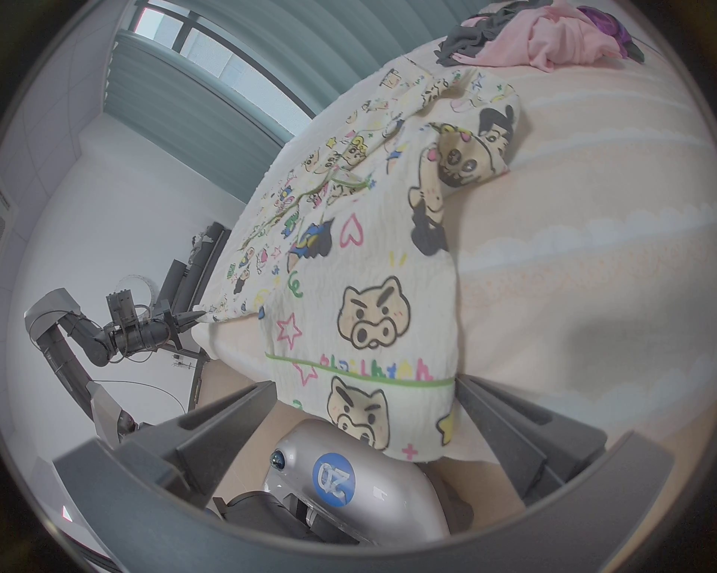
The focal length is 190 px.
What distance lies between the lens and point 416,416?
78 mm

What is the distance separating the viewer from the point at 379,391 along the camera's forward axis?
0.09m

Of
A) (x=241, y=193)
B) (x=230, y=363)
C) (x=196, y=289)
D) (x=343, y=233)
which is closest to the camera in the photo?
(x=343, y=233)

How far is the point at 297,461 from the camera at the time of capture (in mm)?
288

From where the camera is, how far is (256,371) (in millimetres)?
201

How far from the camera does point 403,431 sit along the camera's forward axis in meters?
0.08

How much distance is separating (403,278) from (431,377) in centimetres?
5.4

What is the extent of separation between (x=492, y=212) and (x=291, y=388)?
0.19 metres

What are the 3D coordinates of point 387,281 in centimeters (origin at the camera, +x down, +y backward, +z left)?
(-0.3, -11.3, -1.7)

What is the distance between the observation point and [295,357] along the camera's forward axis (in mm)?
142

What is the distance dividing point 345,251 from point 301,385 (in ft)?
0.34

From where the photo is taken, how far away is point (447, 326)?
8.5 cm

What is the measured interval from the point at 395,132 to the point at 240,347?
353 millimetres

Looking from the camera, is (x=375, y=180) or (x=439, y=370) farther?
(x=375, y=180)

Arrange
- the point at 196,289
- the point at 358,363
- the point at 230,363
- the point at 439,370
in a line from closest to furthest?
the point at 439,370 → the point at 358,363 → the point at 230,363 → the point at 196,289

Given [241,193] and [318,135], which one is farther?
[241,193]

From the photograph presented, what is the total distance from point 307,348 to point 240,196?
9.590 feet

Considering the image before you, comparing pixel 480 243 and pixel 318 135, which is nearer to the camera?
pixel 480 243

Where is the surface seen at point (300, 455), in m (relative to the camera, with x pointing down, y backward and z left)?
(0.328, -0.293, 0.112)

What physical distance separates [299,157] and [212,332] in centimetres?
57.1

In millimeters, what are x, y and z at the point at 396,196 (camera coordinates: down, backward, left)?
(-53, -107, -23)

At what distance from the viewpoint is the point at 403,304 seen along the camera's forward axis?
0.10 meters

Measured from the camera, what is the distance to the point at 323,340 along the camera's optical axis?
0.421ft
